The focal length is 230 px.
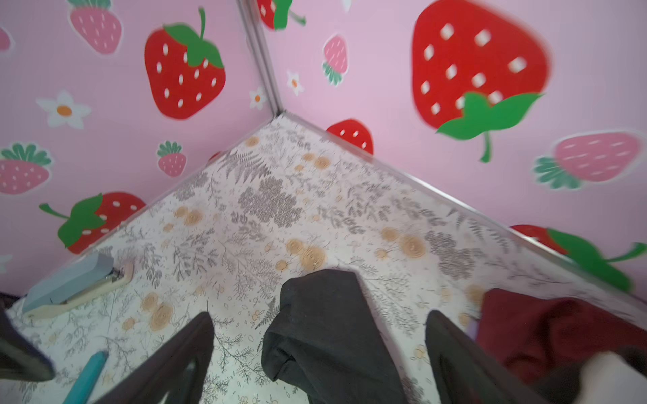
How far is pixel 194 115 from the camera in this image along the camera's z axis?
0.57 meters

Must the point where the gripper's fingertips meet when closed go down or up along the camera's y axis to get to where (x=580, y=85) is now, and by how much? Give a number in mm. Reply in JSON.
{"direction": "up", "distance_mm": 163}

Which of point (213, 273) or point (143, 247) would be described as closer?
point (213, 273)

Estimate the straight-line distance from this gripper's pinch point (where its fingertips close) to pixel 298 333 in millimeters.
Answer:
215

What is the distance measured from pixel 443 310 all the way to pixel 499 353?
0.07m

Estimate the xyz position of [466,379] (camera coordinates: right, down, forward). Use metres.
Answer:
(0.045, 0.053, 0.070)

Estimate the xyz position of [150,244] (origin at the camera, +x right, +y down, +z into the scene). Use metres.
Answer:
(-0.346, 0.090, 0.463)

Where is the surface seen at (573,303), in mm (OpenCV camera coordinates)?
(309, 121, 276)

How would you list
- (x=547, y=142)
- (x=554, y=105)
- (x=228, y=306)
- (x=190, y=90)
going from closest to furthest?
(x=554, y=105)
(x=547, y=142)
(x=228, y=306)
(x=190, y=90)

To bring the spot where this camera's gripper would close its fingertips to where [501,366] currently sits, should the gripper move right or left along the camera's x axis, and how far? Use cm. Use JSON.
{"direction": "right", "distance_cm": 5.3}

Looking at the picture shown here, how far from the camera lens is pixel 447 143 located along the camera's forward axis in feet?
1.27

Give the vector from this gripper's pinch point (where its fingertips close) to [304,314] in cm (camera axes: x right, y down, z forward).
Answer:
(-1.9, 9.3, 20.1)

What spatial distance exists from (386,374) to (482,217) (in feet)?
0.99

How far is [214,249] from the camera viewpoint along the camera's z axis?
0.43 meters

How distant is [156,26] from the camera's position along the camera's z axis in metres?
0.44

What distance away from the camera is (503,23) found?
0.26 metres

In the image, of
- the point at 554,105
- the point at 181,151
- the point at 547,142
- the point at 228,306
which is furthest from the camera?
the point at 181,151

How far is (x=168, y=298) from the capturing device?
0.39 metres

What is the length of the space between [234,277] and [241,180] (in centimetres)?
21.9

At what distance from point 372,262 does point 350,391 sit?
0.17 meters

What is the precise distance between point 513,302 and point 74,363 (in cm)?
64.6

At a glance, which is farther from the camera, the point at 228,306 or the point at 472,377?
the point at 228,306

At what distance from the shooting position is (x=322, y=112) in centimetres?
58.9

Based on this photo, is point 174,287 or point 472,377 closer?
point 472,377

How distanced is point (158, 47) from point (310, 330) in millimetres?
570

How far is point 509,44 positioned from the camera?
0.866 ft

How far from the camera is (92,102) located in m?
0.43
